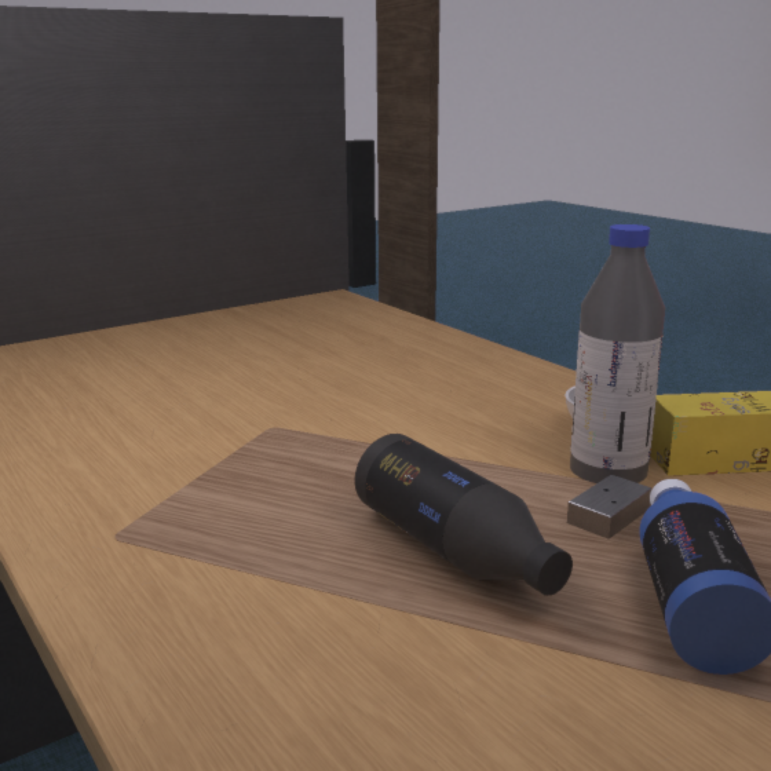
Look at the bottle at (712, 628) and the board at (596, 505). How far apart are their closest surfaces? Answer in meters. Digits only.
0.017
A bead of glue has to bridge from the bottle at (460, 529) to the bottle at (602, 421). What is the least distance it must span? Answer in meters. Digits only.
0.130
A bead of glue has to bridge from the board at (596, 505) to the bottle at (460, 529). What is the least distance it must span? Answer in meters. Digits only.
0.065
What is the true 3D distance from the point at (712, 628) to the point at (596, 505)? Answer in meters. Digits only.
0.170
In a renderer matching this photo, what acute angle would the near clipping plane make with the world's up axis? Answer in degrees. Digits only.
20
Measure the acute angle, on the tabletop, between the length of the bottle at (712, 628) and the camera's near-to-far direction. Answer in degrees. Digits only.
7
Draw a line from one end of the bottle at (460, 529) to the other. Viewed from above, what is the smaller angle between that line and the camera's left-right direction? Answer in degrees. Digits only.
55
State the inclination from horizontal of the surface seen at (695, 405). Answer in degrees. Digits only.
0
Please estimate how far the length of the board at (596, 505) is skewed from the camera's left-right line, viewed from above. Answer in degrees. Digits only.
47
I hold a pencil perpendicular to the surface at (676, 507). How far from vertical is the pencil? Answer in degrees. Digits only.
23
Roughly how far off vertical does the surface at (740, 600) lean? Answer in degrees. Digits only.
0
